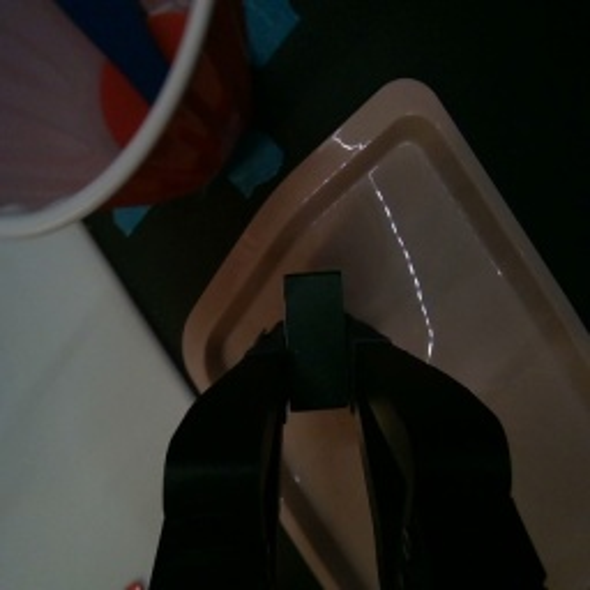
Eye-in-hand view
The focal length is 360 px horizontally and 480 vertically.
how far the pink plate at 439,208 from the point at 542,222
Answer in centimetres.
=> approximately 5 cm
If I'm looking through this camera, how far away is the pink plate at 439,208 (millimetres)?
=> approximately 170 mm
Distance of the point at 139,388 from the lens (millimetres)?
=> approximately 190 mm
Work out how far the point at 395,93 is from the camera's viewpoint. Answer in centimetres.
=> approximately 16 cm
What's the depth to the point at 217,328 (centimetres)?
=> approximately 18 cm
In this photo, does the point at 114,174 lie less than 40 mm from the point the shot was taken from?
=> no
